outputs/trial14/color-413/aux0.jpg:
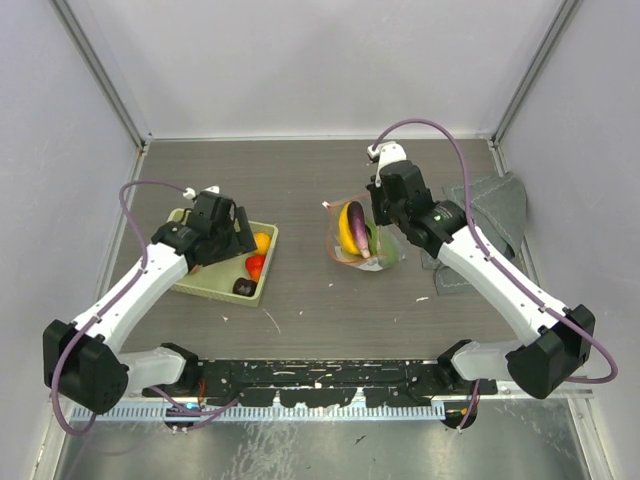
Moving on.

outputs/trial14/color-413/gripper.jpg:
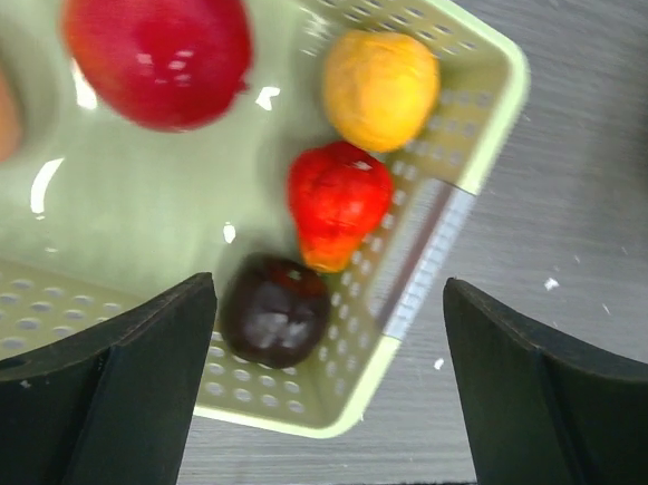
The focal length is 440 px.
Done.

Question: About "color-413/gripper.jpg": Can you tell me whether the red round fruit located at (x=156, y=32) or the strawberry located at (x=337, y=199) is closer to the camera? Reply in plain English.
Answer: The closer one is the red round fruit.

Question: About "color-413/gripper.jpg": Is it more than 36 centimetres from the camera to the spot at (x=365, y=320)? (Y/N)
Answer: N

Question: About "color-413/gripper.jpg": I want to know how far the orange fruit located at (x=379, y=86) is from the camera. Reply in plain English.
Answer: Roughly 19.9 centimetres.

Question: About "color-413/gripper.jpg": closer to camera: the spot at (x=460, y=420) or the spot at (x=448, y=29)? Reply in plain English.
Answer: The spot at (x=448, y=29) is nearer the lens.

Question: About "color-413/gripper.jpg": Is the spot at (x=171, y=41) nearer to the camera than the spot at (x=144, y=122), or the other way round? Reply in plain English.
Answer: The spot at (x=171, y=41) is nearer.

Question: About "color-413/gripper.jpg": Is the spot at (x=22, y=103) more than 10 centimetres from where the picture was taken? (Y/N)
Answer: Y

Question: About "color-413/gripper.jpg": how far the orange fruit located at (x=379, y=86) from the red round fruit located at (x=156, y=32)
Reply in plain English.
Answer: approx 9.6 centimetres

